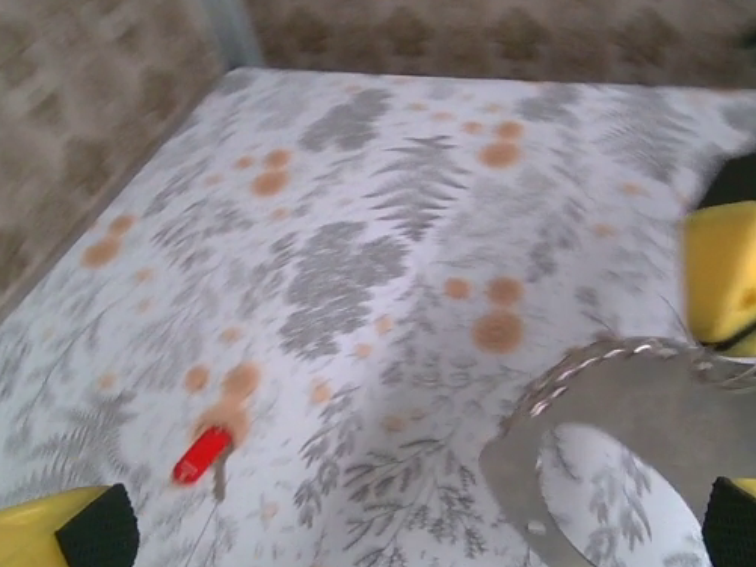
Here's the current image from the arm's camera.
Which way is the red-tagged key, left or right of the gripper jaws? It's left for the red-tagged key.
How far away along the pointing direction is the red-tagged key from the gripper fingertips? It's 26.2 cm.
